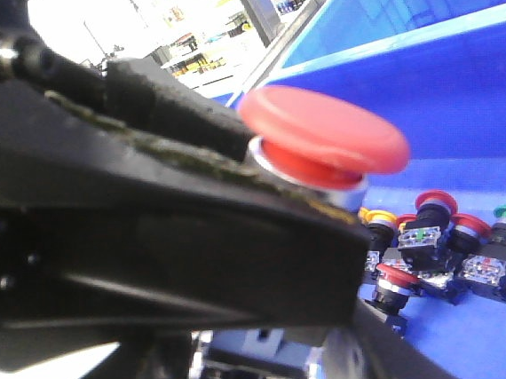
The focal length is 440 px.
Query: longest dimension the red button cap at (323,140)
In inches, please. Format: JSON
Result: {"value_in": 1.5}
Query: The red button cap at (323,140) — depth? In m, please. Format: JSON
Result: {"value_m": 0.088}
